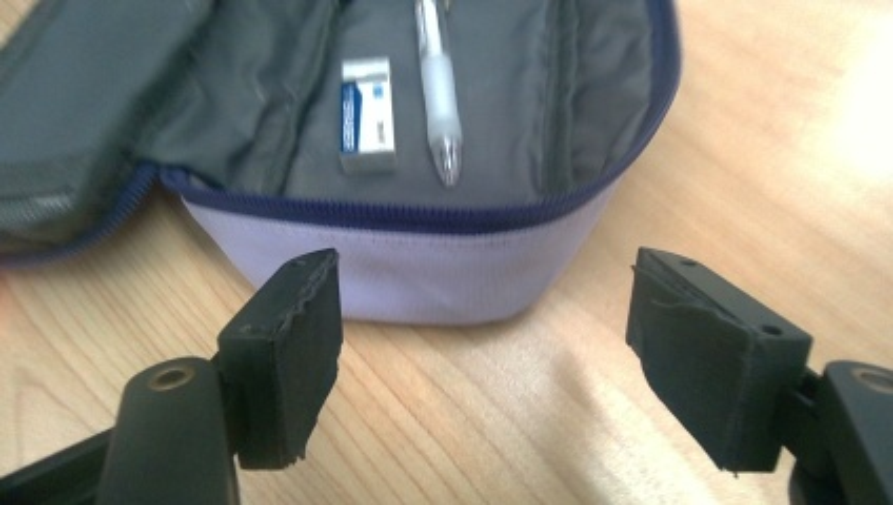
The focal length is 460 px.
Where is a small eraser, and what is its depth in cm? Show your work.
Pixel: (367, 99)
Edges: (342, 116), (392, 116)
Span in the image = 392 - 342 = 50 px
Actual span ~ 1.7 cm
Distance = focal length * actual span / span in the image = 460 * 1.7 / 50 = 15.6 cm
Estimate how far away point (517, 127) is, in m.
0.155
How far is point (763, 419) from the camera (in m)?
0.067
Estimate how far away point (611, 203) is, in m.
0.155
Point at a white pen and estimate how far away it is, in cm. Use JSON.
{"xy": [439, 83], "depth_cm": 16.1}
